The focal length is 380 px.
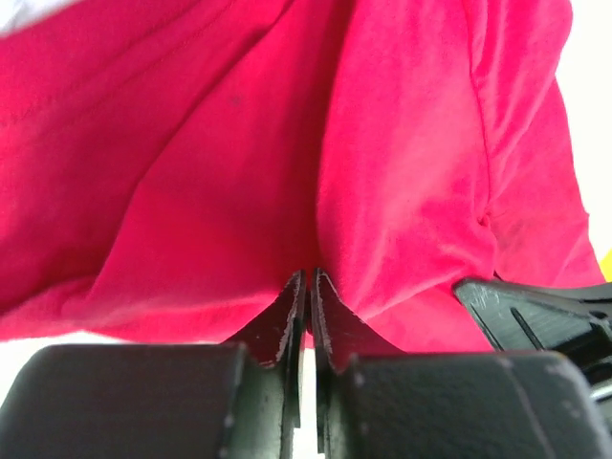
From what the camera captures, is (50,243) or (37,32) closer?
(37,32)

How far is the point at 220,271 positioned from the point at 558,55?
0.195 m

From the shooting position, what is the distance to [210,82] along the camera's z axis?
12.0 cm

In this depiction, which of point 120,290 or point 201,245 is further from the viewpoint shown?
point 201,245

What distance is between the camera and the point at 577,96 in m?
0.267

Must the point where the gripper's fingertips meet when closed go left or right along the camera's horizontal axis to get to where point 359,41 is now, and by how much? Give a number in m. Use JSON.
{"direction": "right", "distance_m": 0.019}

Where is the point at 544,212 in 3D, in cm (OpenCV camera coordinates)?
(19.6, -1.5, 31.2)

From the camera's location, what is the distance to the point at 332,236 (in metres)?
0.158

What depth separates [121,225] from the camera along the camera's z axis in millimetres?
115

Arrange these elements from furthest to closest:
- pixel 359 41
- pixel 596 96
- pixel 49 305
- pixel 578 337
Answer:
pixel 596 96, pixel 578 337, pixel 359 41, pixel 49 305

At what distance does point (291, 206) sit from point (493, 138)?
12.1 cm

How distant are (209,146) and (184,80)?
0.023 metres

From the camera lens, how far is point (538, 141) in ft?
0.821

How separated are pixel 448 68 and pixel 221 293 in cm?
13.3

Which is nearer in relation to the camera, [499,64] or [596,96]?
[499,64]

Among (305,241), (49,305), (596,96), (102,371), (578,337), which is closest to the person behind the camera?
(102,371)

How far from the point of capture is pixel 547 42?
0.584ft

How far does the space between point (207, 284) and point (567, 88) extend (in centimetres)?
27.0

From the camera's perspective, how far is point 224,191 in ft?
0.459

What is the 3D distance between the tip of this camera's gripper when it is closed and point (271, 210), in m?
0.031

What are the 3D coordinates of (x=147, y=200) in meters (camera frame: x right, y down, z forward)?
(-0.054, -0.010, 0.124)

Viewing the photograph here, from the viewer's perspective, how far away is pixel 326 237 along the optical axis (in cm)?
15.8

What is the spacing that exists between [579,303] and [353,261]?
167 millimetres

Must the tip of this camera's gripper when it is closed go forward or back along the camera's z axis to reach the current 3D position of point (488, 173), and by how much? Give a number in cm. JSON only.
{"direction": "forward", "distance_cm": 6.5}

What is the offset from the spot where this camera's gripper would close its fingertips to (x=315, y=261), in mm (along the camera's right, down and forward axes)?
(3, -5, 15)

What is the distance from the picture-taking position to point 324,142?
0.467ft

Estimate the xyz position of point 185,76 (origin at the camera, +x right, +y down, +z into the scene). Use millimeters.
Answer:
(-39, -48, 114)
